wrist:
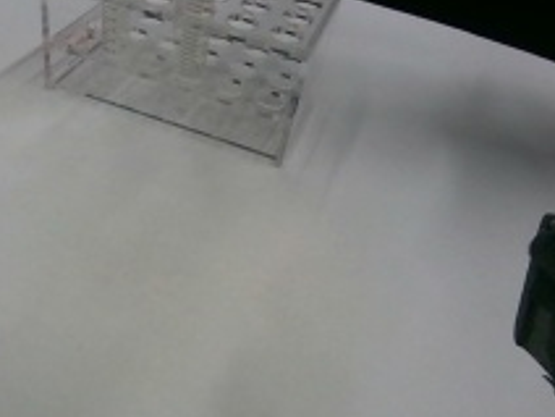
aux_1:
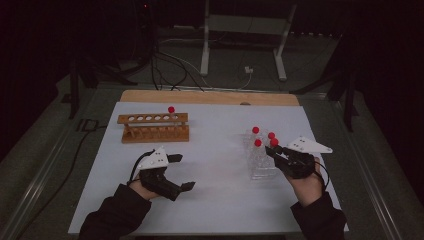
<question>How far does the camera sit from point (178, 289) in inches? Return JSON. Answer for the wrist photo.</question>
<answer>{"value_in": 9.8}</answer>
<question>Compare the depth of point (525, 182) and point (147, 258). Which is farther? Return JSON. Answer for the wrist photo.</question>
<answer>{"value": "point (525, 182)"}</answer>
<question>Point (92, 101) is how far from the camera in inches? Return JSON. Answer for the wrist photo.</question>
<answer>{"value_in": 13.3}</answer>
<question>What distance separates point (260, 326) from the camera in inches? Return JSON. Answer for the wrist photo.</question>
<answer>{"value_in": 9.6}</answer>
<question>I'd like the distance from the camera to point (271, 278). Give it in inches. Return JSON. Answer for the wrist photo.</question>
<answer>{"value_in": 10.5}</answer>
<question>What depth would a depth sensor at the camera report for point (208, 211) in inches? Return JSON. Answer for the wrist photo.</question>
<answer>{"value_in": 11.4}</answer>
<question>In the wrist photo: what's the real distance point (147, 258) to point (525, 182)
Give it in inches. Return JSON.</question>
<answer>{"value_in": 9.4}</answer>
